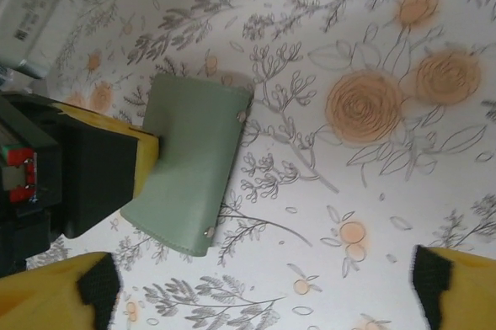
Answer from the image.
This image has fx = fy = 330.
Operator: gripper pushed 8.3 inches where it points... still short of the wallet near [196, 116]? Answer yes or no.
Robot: no
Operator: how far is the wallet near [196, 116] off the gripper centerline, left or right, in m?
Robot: left 0.041 meters
